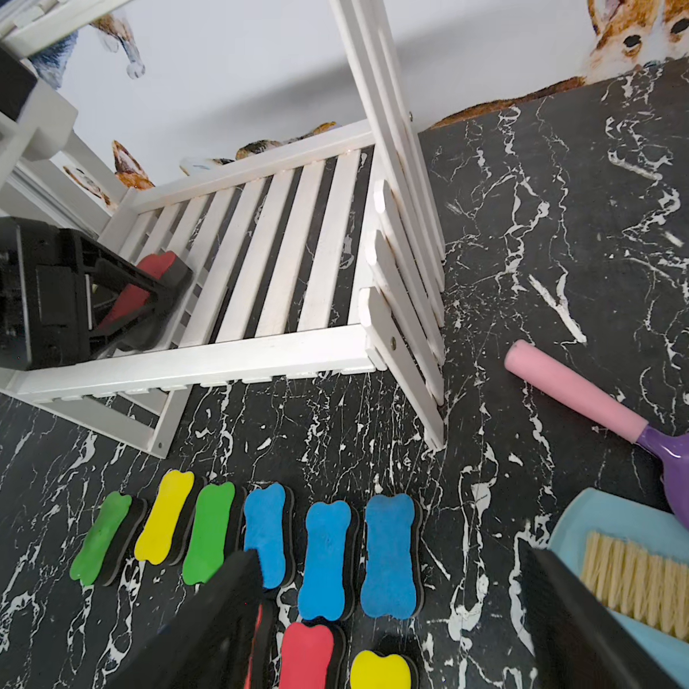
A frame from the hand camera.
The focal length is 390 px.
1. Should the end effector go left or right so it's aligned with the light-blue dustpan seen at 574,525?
Right
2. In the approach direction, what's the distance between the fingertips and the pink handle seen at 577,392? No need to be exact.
17 centimeters
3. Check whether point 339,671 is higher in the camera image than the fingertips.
No
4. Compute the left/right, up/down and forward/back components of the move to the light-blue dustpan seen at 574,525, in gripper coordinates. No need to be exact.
Right: 11 centimeters; down: 12 centimeters; forward: 11 centimeters
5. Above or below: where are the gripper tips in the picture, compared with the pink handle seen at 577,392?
Below
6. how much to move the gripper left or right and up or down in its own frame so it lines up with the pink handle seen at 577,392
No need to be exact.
Right: 13 centimeters; down: 6 centimeters
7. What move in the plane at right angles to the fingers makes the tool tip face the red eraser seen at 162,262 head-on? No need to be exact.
Left: 18 centimeters; up: 1 centimeter
